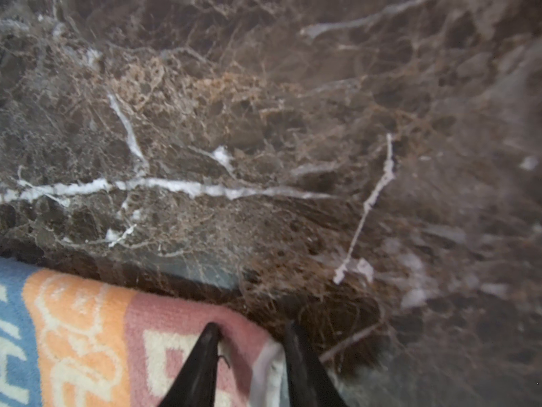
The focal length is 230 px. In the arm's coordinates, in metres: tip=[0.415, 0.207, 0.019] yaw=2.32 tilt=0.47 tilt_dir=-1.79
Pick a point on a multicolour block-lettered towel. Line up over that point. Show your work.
Multicolour block-lettered towel: at (36, 336)
Going straight down, the gripper lands at: (248, 334)
Gap right in the image ≈ -0.113 m
Gap up in the image ≈ -0.015 m
Image right, in the arm's axes = (cos(yaw), sin(yaw)) = (cos(2.32), sin(2.32)) = (-0.681, 0.732)
Image up, in the arm's axes = (-sin(yaw), cos(yaw)) = (-0.732, -0.681)
Move = gap right × image right + gap up × image up = -0.113 × (-0.681, 0.732) + (-0.015) × (-0.732, -0.681) = (0.088, -0.073) m
Goal = tip + move = (0.415, 0.207) + (0.088, -0.073) = (0.503, 0.134) m
Length of the move = √(0.088² + (-0.073)²) = 0.114 m
Already lined up (within 0.02 m)? 0.114 ≥ 0.02, so no
